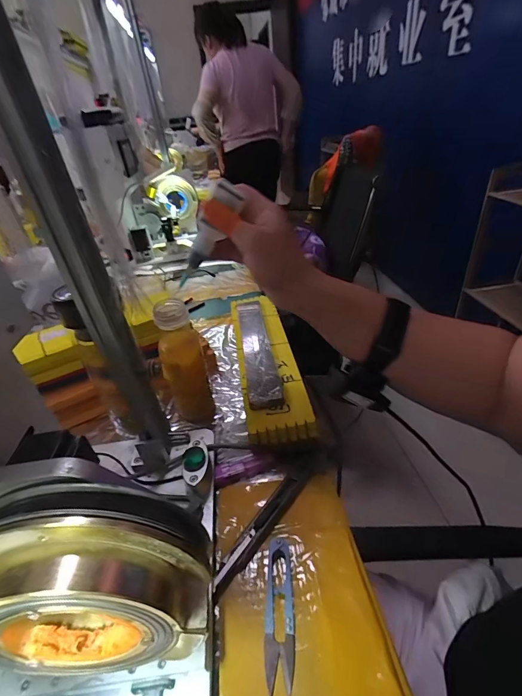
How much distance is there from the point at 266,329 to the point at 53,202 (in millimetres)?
372

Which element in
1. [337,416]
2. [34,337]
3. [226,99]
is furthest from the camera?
[226,99]

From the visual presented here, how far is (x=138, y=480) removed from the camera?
0.374m

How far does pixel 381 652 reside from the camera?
255 millimetres

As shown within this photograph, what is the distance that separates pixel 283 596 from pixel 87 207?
38.53 inches

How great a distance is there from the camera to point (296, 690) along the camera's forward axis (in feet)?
0.773

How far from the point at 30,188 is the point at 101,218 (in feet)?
2.646

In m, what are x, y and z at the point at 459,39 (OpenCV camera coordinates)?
(0.953, -1.481, 1.726)

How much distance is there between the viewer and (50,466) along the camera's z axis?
0.531ft

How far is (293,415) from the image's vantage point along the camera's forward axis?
1.350ft

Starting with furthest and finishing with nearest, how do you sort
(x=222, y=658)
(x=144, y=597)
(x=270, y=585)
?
(x=270, y=585) > (x=222, y=658) > (x=144, y=597)

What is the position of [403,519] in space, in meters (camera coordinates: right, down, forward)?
(0.497, 0.600, 1.221)

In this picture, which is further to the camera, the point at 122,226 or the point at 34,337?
the point at 122,226

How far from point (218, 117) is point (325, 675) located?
9.189 feet

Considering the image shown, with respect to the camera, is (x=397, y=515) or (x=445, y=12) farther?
(x=445, y=12)

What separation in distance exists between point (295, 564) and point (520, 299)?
150.1 cm

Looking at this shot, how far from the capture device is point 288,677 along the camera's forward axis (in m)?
0.241

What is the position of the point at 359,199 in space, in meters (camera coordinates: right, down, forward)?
(0.339, -0.513, 1.228)

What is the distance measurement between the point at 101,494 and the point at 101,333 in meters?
0.170

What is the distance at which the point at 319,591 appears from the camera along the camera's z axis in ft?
0.939

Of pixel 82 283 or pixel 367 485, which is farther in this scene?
pixel 367 485

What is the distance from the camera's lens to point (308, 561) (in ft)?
1.002

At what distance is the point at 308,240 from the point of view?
3.904 feet
